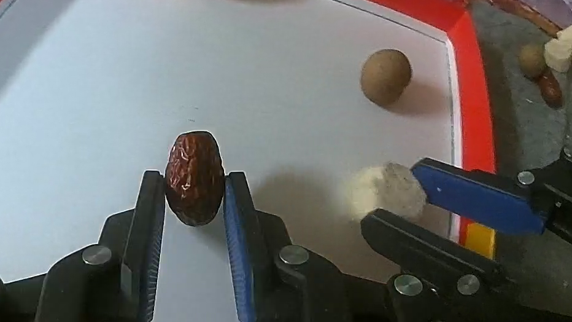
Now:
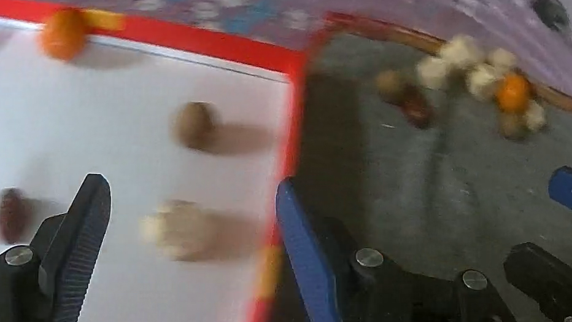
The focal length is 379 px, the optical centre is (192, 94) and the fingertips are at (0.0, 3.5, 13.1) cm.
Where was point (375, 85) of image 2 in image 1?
[517, 58]
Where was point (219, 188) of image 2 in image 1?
[411, 152]
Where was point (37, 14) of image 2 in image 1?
out of view
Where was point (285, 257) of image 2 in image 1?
[493, 232]
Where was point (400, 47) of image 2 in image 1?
[527, 24]
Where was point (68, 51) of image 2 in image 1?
out of view
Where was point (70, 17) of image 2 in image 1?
out of view
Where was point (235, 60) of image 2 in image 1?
[399, 10]
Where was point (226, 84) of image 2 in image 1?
[392, 35]
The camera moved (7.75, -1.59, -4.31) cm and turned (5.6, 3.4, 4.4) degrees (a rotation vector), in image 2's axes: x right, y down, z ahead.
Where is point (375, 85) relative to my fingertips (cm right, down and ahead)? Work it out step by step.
Match in image 1: (517, 58)
Lens distortion: too large to triangulate
Depth ≈ 24.7 cm
Right of the camera ≈ 13.0 cm
Down from the camera ≈ -0.7 cm
Offset = (right, down, depth) − fingertips = (13.0, -0.7, 24.7) − (0.0, 3.5, 13.1) = (13.0, -4.2, 11.6) cm
Is that point where the fingertips would close? no
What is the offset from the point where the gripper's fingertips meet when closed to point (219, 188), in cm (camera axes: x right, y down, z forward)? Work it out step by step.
Match in image 1: (411, 152)
Lens distortion: too large to triangulate
Depth ≈ 19.8 cm
Right of the camera = (x − centre x) × depth ÷ focal length = (219 − 192) × 19.8 ÷ 379 = 1.4 cm
Down from the camera = (y − centre y) × depth ÷ focal length = (188 − 94) × 19.8 ÷ 379 = 4.9 cm
Offset = (right, down, depth) − fingertips = (1.4, 4.9, 19.8) − (0.0, 3.5, 13.1) = (1.4, 1.4, 6.7) cm
Is that point where the fingertips would close? no
